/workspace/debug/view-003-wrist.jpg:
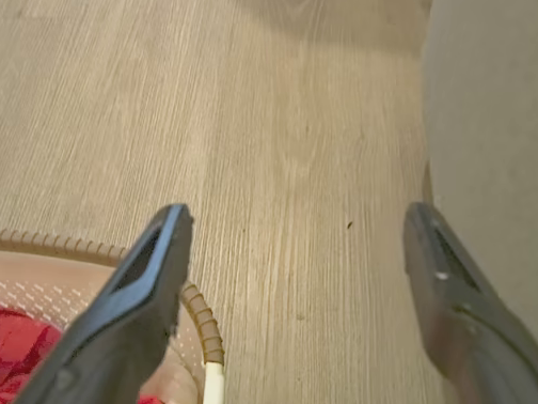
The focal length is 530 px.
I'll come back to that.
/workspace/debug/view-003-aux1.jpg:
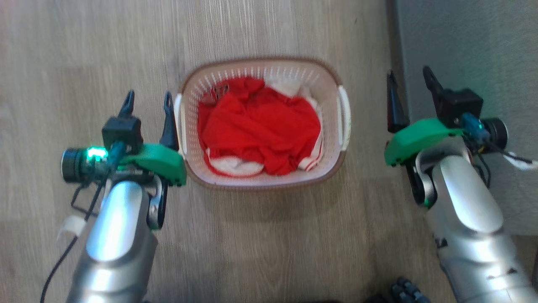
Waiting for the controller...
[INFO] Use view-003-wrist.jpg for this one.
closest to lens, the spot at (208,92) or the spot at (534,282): The spot at (534,282)
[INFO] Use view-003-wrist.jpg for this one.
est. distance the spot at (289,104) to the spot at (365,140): 8.8 cm
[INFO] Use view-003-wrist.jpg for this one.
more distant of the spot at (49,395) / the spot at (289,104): The spot at (289,104)
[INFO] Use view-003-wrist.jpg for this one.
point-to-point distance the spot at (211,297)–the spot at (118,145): 18.2 cm
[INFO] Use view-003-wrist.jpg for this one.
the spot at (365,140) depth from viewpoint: 49.8 cm
